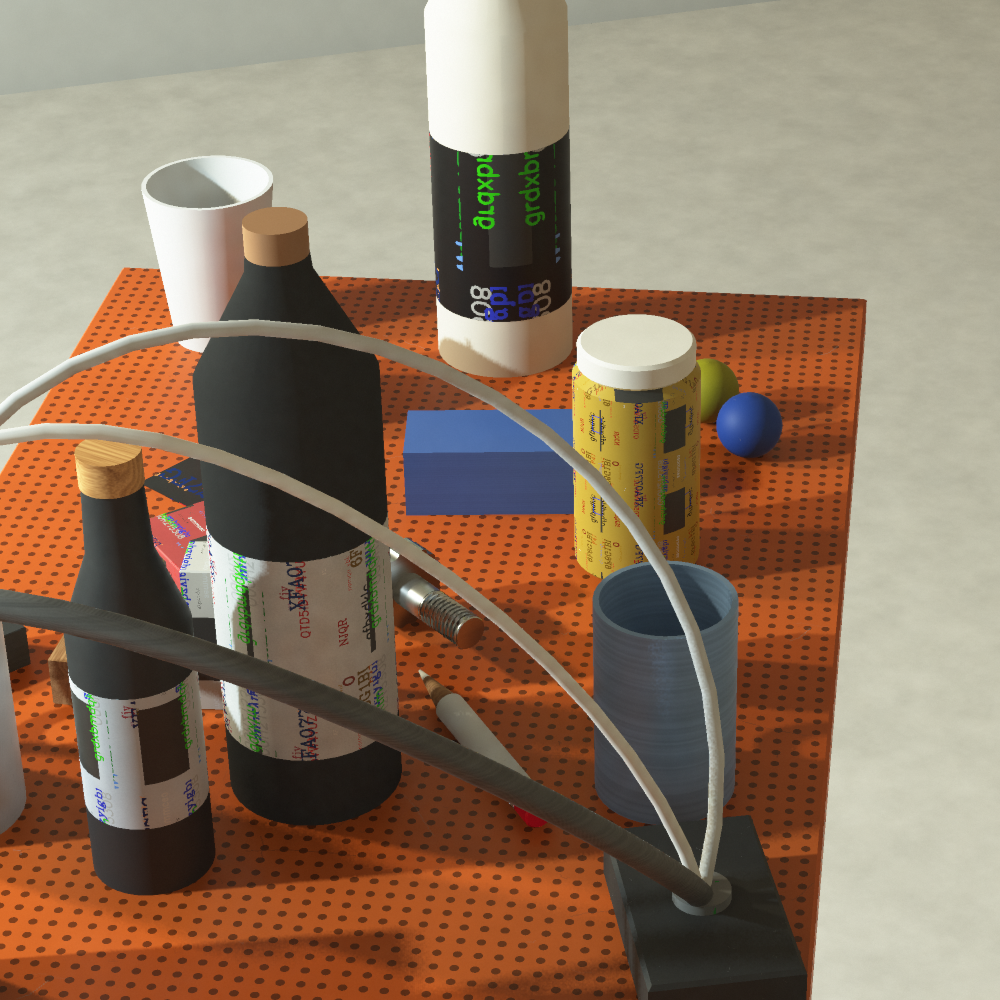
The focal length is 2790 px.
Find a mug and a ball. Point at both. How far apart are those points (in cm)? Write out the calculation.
Mug: at (662, 687), depth ≈ 134.1 cm
Ball: at (749, 425), depth ≈ 166.8 cm
Gap across the image ≈ 15.2 cm
Depth gap = 166.8 − 134.1 = 32.7 cm
Total distance = √(gap across the image² + depth gap²) = √(15.2² + 32.7²) = 36.1 cm
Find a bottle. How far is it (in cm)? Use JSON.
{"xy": [294, 549], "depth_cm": 130.8}
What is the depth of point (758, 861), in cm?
131.1
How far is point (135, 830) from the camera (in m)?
1.327
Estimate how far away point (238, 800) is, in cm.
141.1
